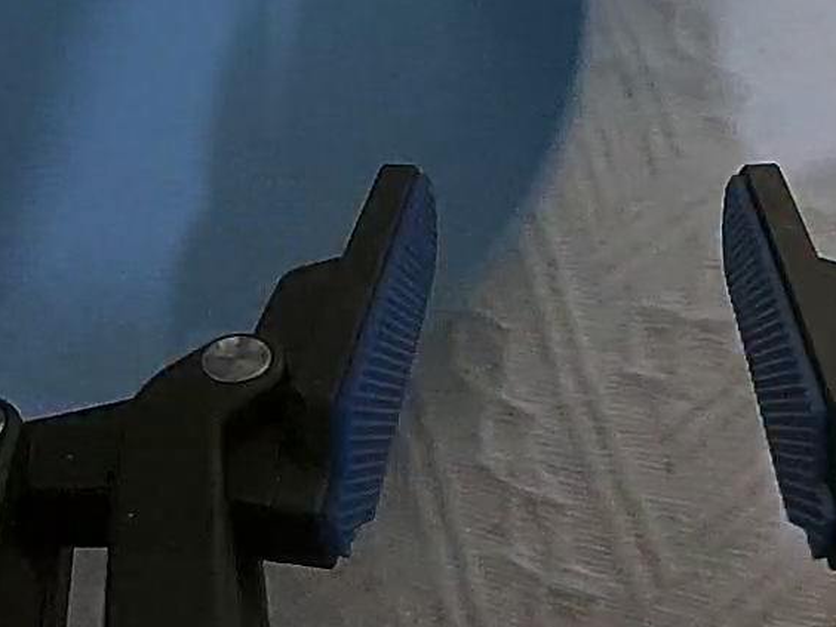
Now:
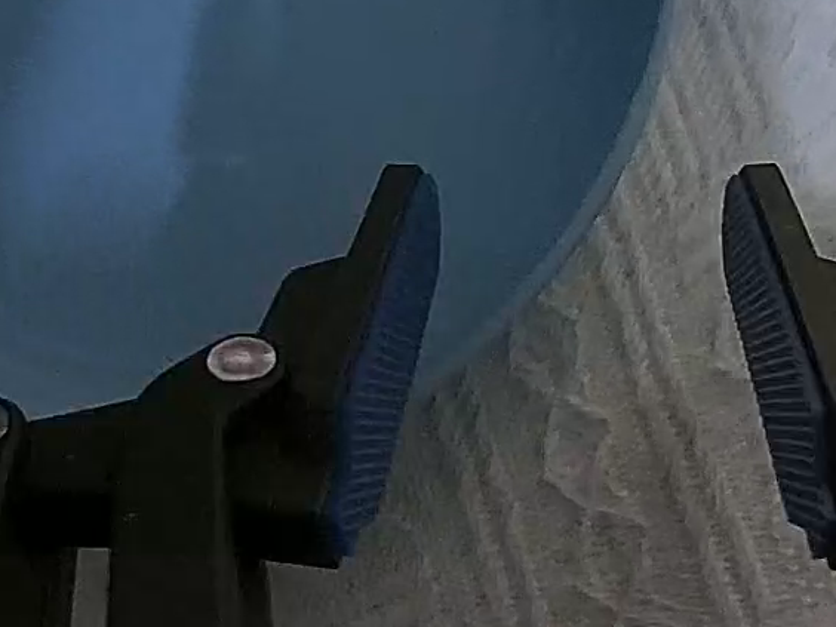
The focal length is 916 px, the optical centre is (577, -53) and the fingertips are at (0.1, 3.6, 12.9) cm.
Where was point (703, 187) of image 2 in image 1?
[619, 218]
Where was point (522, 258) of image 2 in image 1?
[461, 274]
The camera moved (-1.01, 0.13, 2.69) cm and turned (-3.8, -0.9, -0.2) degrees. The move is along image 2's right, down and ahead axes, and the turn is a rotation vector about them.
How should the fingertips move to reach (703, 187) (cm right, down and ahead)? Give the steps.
Same point in image 1: (619, 218)
Lens distortion: small
With the camera's turn undone = (619, 218) rotated by (3.8, 0.9, 0.2) degrees = (632, 153)
Shift in x = 632 - 703 = -71 px
Pixels from centre = 632 - 577 = 55 px
Depth = (focal length * move right - pixels from centre * move ahead) / shift = (916 * (-1.01) - 55 * 2.69) / (-71) = (-925.16 - 147.95) / (-71) = -1073.11 / (-71) = 15.1 cm
Right of the camera = (x - centre x) * depth / focal length = (703 - 577) * 15.1 / 916 = 2.1 cm
Down from the camera = (y - centre y) * depth / focal length = (187 - (-53)) * 15.1 / 916 = 4.0 cm
Offset = (right, down, depth) - fingertips = (2.1, 4.0, 15.1) - (0.1, 3.6, 12.9) = (2.0, 0.4, 2.2) cm
If I closed now, would that point be between the fingertips? no
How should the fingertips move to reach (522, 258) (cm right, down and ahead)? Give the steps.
Same point in image 1: (461, 274)
Lens distortion: too large to triangulate
Depth by eye: about 13.2 cm
Right of the camera: about -0.8 cm
Down from the camera: about 4.7 cm
Offset = (right, down, depth) - fingertips = (-0.8, 4.7, 13.2) - (0.1, 3.6, 12.9) = (-0.9, 1.1, 0.3) cm
If I closed now, would that point be between the fingertips? maybe
